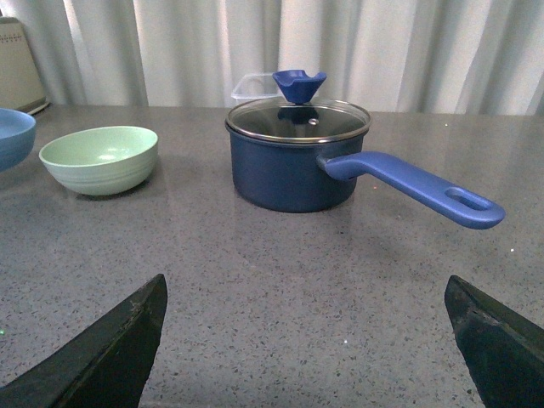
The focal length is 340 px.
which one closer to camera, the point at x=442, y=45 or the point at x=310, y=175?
The point at x=310, y=175.
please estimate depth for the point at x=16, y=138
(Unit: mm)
398 mm.
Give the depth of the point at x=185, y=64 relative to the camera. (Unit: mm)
769 mm.
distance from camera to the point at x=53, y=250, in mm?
330 mm.
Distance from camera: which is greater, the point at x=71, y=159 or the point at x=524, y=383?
The point at x=71, y=159.
